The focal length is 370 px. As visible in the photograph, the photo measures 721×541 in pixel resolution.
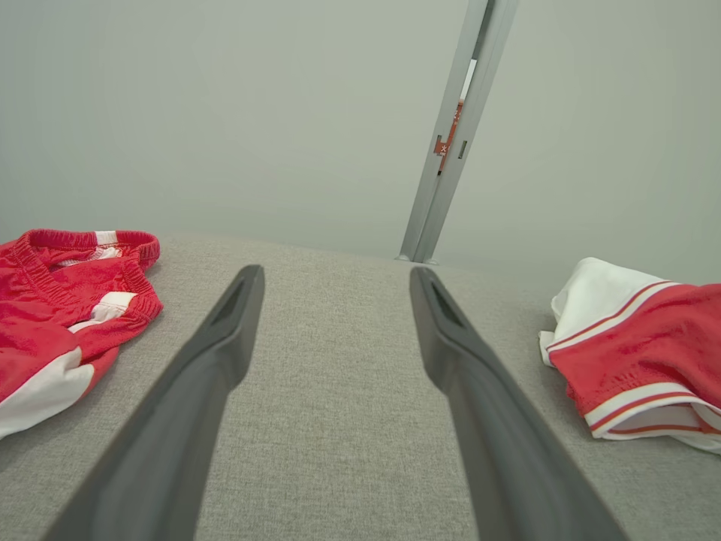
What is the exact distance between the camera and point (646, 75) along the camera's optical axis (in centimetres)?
69.4

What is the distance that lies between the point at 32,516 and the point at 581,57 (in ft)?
2.979

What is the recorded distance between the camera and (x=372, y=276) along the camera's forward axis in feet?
1.433

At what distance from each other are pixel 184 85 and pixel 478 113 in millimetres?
548

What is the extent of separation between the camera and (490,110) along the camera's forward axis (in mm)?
700

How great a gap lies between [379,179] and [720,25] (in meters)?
0.665

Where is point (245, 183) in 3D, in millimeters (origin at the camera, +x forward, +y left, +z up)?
(721, 232, 177)

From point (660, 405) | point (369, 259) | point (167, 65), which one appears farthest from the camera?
point (167, 65)

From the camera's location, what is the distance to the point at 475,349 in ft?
0.258

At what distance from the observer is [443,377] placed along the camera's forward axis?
8.4 centimetres

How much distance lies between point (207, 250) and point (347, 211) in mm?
400

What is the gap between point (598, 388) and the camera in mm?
286

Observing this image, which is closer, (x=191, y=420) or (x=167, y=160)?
(x=191, y=420)

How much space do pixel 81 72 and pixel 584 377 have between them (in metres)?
0.858

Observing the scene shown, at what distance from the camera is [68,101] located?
614 mm

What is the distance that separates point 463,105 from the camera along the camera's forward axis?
0.694 meters

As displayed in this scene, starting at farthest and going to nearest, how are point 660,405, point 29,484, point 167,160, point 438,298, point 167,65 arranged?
point 167,160 > point 167,65 > point 660,405 > point 29,484 > point 438,298

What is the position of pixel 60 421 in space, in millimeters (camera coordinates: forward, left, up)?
(205, 182, -93)

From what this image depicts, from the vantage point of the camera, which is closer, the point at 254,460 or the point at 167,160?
the point at 254,460

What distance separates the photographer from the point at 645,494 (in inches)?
10.12

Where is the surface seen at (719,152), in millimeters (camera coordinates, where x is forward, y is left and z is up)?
(778, -735, 241)

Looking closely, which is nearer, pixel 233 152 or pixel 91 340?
pixel 91 340

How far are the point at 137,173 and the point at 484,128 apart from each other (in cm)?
68.8
